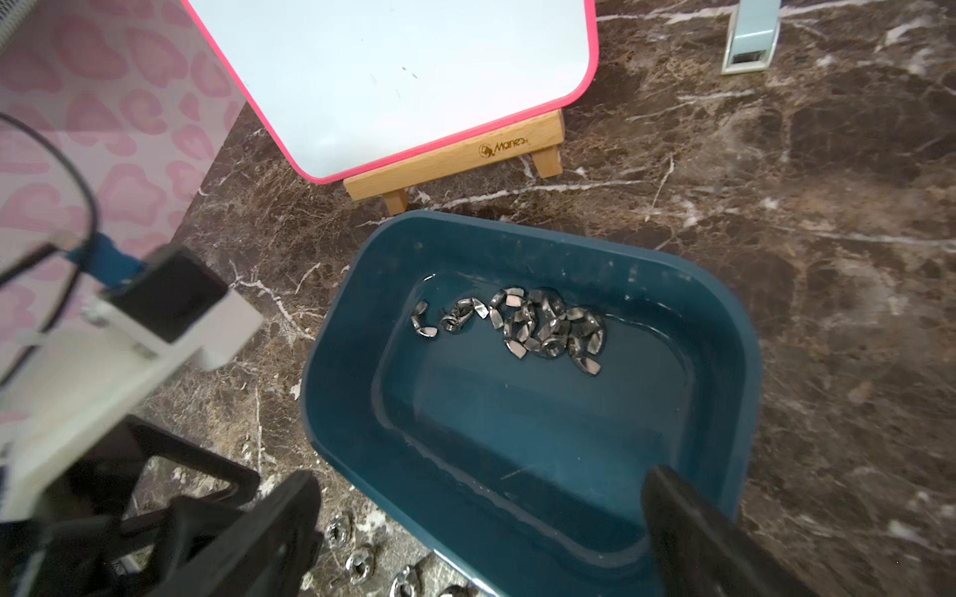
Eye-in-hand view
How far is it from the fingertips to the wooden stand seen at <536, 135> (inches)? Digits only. 8.5
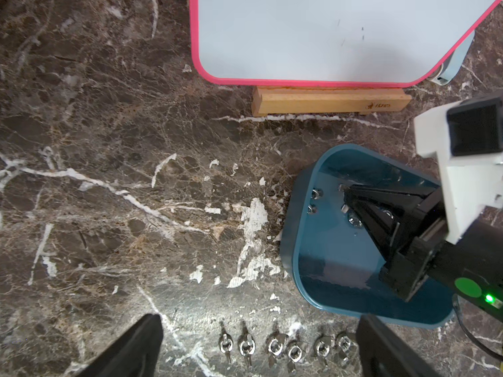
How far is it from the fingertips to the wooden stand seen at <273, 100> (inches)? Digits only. 7.3
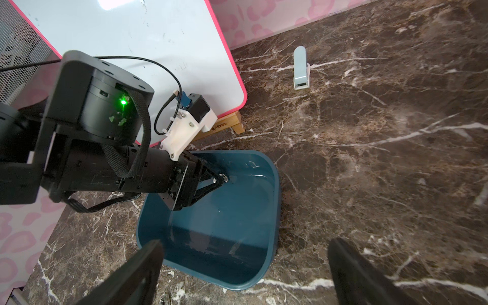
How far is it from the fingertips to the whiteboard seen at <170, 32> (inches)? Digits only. 11.9
